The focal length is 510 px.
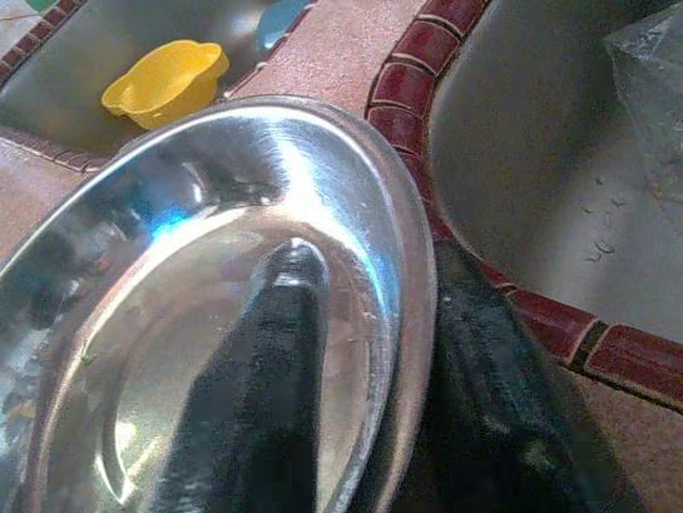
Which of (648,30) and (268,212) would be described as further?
(648,30)

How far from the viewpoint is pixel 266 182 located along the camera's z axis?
6.14 inches

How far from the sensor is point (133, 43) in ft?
1.74

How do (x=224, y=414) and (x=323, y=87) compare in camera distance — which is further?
(x=323, y=87)

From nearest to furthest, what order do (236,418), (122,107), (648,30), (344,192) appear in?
1. (236,418)
2. (344,192)
3. (648,30)
4. (122,107)

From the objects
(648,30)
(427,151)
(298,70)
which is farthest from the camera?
(648,30)

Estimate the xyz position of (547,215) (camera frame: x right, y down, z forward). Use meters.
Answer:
(0.103, -0.021, 0.257)

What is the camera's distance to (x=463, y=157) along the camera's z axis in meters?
0.18

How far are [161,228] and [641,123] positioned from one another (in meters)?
0.23

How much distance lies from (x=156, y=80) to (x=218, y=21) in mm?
117

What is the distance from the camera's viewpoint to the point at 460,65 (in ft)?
0.56

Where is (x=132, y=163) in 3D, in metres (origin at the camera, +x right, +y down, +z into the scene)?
(-0.069, -0.030, 0.163)

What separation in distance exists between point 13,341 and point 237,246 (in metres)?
0.08

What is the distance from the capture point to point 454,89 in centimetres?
16.9

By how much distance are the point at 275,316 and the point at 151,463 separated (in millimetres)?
93

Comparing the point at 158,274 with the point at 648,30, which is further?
the point at 648,30

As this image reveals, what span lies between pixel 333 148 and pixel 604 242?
18.9cm

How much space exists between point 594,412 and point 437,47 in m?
0.13

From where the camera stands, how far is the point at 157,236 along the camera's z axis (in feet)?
0.58

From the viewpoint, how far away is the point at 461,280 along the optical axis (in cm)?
8.4

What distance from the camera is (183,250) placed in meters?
0.17

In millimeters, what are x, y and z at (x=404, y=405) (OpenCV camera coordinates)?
(8, 19, 67)

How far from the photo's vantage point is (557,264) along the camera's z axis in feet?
0.86
